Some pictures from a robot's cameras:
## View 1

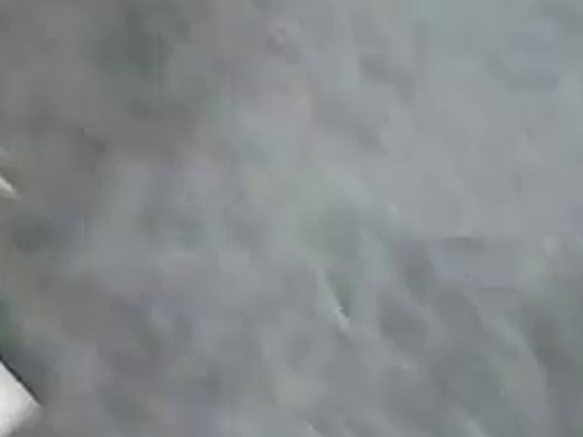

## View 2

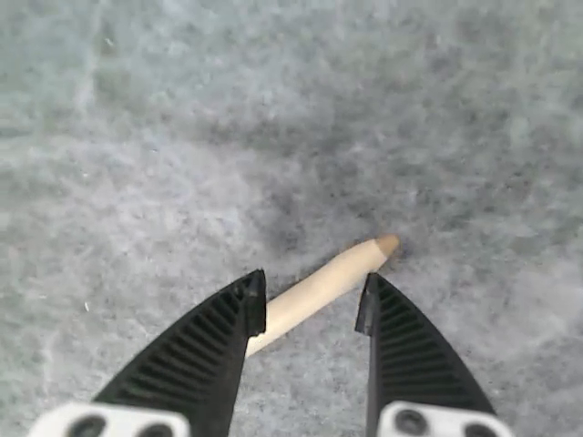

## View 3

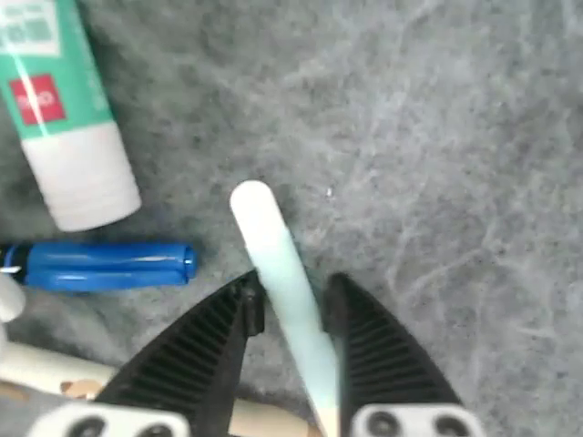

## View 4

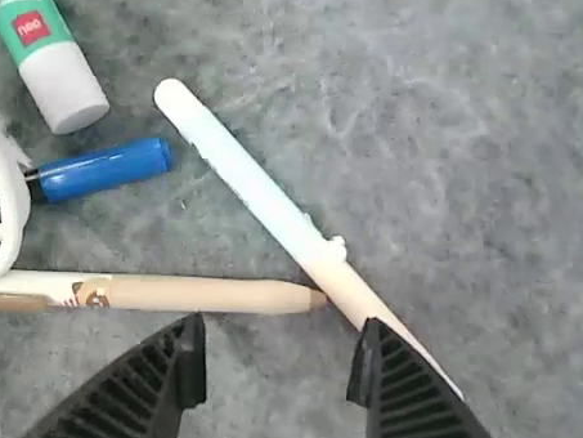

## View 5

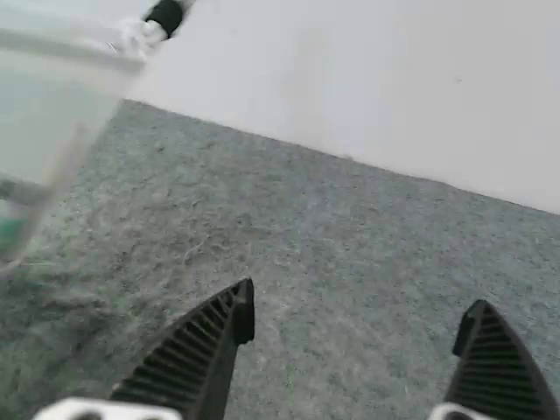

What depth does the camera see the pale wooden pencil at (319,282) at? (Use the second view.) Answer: The camera is 0.130m from the pale wooden pencil at (319,282).
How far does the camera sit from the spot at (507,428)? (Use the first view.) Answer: About 0.254m from the camera.
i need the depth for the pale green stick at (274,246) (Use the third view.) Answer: Close to 0.112m.
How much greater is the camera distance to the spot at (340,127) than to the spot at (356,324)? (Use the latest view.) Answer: by 0.205m
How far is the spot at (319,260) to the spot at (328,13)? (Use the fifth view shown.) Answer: Just about 0.294m.
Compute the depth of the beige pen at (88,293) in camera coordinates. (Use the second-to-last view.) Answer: Looks like 0.178m.
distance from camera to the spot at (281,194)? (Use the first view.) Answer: Approximately 0.287m.
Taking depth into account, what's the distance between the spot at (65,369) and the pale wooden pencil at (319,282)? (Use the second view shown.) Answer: Just about 0.103m.
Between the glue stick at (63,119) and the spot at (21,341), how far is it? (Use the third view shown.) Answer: Roughly 0.072m in a straight line.
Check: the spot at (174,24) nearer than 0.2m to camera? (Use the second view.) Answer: Yep.
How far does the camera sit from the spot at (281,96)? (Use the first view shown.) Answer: Depth: 0.298m.
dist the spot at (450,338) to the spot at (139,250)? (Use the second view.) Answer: Roughly 0.107m.
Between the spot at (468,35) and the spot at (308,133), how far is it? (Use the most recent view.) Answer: I'd say 0.234m.
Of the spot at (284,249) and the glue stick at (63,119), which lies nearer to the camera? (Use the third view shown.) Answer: The glue stick at (63,119), it seems.
